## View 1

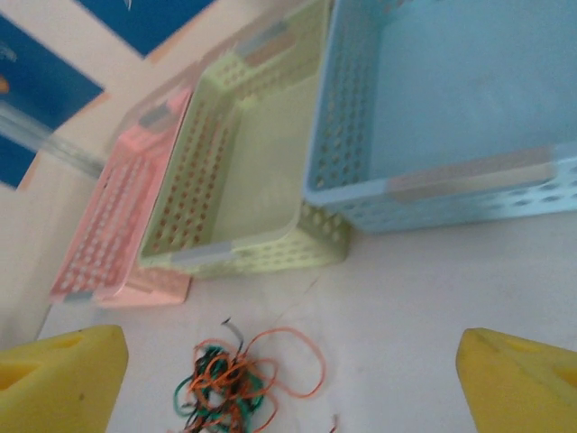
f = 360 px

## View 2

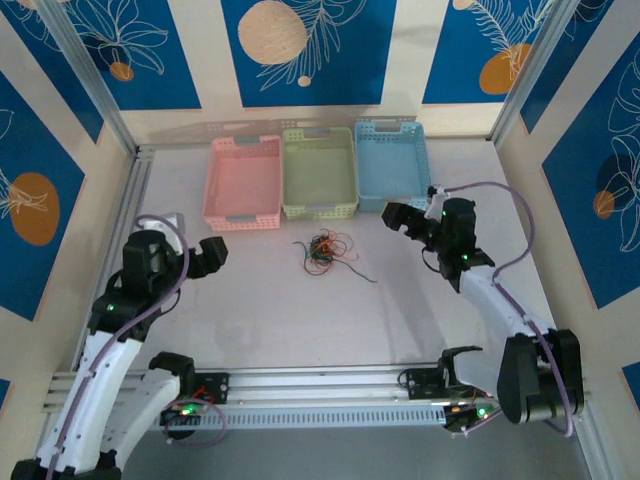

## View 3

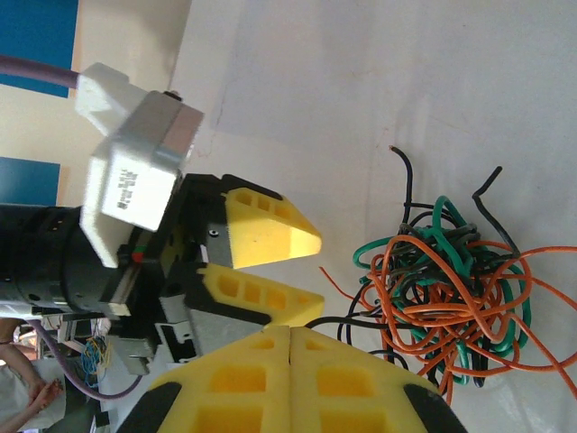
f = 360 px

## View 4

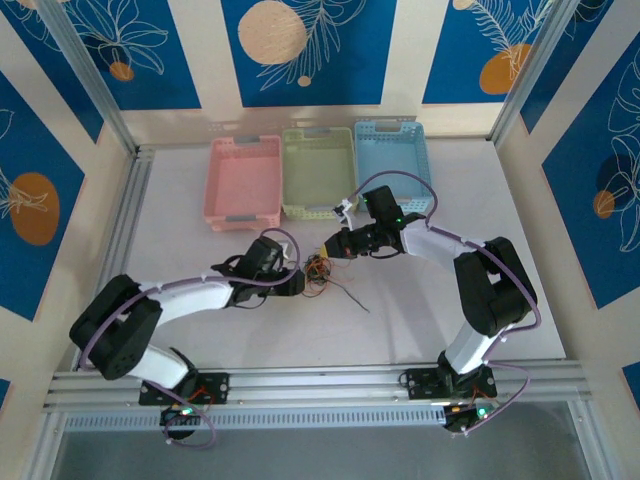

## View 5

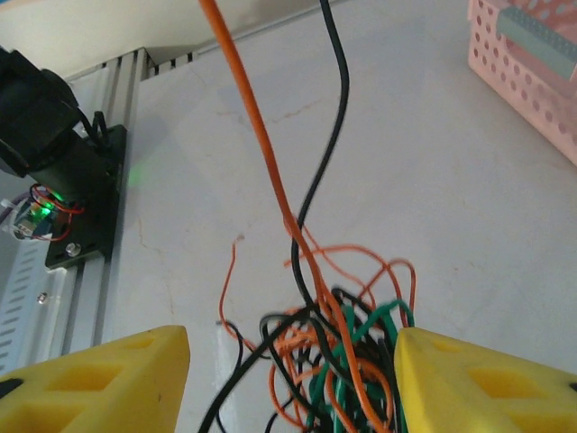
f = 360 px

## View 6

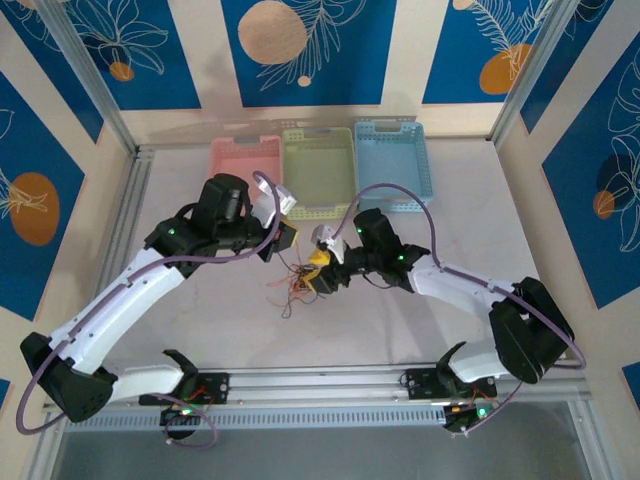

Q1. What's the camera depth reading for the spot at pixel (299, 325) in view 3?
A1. 163 millimetres.

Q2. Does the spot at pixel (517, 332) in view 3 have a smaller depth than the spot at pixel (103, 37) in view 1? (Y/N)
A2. Y.

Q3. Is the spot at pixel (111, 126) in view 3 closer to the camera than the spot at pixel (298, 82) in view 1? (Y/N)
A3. Y.

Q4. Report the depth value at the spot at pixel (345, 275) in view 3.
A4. 229 millimetres.

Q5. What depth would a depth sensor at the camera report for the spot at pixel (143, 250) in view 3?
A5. 164 millimetres.

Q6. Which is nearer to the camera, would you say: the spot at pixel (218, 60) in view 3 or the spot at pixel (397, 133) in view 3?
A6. The spot at pixel (397, 133) in view 3.

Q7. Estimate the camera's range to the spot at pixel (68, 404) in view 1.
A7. 72 millimetres.

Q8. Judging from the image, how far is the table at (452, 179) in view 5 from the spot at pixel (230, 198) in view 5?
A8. 196 millimetres.

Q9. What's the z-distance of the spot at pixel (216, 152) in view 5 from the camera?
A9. 384 millimetres.

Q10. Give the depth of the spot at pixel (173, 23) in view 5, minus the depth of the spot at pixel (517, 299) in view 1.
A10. 358 millimetres.

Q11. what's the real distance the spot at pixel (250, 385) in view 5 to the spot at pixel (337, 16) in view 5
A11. 466 millimetres.

